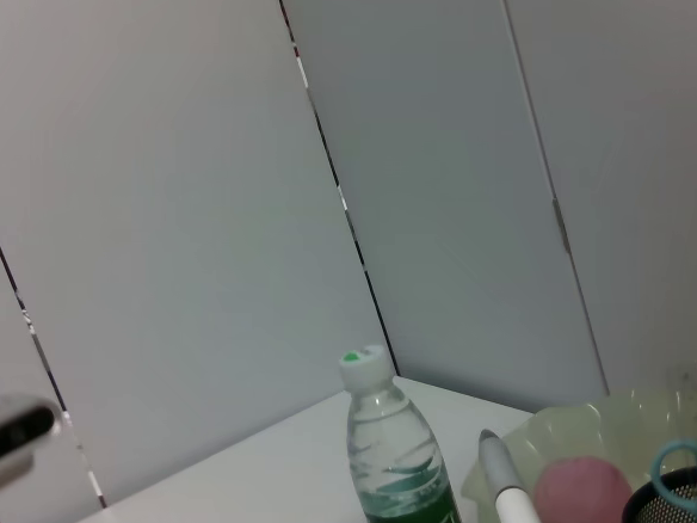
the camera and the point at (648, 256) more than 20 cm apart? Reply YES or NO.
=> YES.
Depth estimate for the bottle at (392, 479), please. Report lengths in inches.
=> Around 17.3 in.
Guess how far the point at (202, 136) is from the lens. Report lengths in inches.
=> Around 33.7 in.
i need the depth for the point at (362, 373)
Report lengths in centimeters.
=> Around 43.9 cm.
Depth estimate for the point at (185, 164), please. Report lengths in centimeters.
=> Around 84.9 cm.
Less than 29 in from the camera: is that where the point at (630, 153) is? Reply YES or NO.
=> YES.
